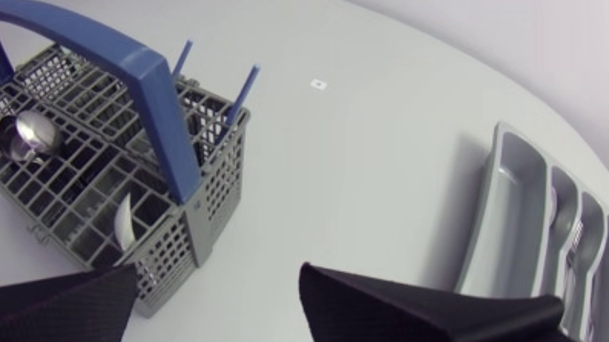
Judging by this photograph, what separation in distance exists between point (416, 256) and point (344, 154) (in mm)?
134

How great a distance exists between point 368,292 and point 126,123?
210mm

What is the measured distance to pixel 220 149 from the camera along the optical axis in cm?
21.0

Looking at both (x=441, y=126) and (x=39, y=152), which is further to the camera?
(x=441, y=126)

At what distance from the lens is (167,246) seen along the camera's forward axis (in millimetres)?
208

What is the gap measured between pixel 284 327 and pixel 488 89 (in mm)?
489

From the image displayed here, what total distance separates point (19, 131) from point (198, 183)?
0.386 feet

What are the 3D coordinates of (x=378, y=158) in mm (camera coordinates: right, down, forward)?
(83, -14, 388)

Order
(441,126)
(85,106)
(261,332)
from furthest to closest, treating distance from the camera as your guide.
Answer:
(441,126) > (261,332) > (85,106)

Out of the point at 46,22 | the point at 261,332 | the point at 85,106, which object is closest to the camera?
the point at 46,22

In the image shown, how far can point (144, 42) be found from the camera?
17.81 inches

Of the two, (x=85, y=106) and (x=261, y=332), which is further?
(x=261, y=332)

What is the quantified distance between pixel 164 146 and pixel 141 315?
0.174 meters

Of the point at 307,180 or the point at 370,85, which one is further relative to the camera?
the point at 370,85

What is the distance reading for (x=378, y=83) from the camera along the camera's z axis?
466 mm

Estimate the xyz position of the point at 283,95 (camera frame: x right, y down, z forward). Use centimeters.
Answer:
(-2.4, -9.2, 42.1)

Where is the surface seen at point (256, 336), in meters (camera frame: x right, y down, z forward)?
(-0.034, 0.135, 0.260)

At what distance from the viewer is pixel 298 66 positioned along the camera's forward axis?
45.8 cm

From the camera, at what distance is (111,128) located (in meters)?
0.206

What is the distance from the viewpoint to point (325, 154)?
379 millimetres

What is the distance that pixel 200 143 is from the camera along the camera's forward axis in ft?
0.696

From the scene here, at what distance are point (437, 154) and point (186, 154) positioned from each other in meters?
0.332

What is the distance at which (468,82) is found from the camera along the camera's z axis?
0.517m
